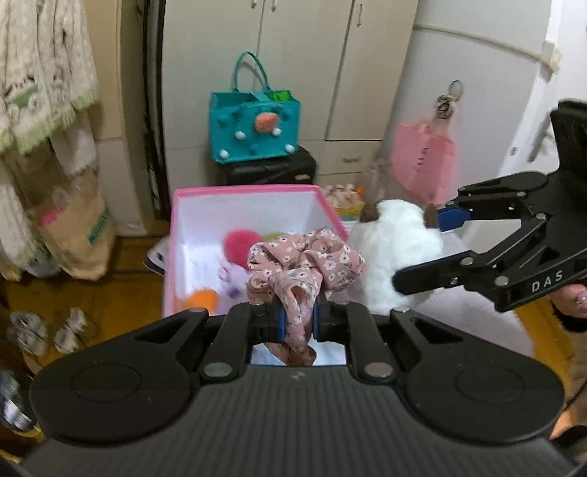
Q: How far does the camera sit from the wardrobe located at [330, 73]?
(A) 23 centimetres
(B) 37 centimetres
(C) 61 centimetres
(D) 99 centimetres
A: D
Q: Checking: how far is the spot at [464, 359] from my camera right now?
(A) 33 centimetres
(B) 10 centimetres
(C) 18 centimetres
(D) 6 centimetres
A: D
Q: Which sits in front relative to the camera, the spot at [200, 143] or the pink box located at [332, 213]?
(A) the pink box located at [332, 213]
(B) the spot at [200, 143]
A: A
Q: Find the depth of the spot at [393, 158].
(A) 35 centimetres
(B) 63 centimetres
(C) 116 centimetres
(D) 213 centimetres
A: C
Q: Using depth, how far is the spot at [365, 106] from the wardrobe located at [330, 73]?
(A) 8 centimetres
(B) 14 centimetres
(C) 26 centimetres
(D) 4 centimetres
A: C
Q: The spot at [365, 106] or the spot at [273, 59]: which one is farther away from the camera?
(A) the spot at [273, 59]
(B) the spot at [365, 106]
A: B
